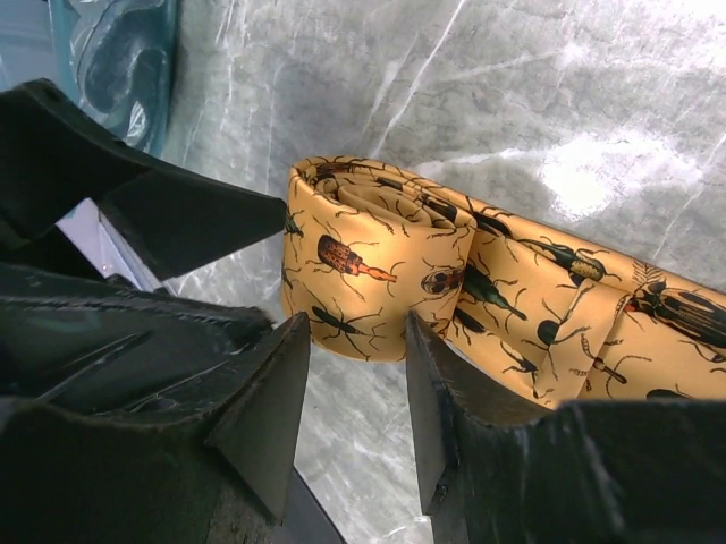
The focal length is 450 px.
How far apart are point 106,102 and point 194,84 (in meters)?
0.06

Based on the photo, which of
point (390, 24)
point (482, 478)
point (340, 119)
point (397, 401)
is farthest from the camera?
point (397, 401)

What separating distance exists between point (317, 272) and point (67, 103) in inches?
5.61

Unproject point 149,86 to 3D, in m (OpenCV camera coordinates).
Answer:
(-0.156, -0.128, 0.310)

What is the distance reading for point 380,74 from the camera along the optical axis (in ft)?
0.60

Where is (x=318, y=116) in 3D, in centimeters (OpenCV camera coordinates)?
(-2.6, -7.5, 21.8)

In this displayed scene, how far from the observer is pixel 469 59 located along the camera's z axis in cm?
15.3

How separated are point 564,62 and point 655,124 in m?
0.03

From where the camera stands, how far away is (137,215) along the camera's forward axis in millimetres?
202

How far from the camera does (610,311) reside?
126 millimetres

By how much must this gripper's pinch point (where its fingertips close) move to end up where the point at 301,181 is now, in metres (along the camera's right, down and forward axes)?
(-0.018, -0.048, 0.000)

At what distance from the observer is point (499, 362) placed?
0.522 ft

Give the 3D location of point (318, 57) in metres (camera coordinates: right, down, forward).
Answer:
(-0.025, -0.099, 0.207)

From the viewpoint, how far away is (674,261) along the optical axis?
123mm

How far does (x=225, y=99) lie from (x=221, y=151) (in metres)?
0.04

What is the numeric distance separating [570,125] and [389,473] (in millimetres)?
203

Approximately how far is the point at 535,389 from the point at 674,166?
79 mm

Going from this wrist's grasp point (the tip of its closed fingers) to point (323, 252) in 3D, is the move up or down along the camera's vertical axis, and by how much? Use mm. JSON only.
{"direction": "up", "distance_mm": 24}

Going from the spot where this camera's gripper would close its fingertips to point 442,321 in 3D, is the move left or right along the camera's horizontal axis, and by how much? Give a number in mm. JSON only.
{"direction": "right", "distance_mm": 31}

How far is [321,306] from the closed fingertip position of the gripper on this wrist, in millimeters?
13

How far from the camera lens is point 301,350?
133 mm

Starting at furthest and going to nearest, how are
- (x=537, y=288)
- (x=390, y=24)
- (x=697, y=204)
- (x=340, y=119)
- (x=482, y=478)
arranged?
(x=340, y=119) → (x=390, y=24) → (x=537, y=288) → (x=697, y=204) → (x=482, y=478)

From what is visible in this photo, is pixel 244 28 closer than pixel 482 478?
No

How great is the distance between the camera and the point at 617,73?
12.2 centimetres

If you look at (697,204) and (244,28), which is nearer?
(697,204)

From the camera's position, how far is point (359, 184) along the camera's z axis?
0.551 ft

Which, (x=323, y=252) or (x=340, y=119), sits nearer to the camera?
(x=323, y=252)
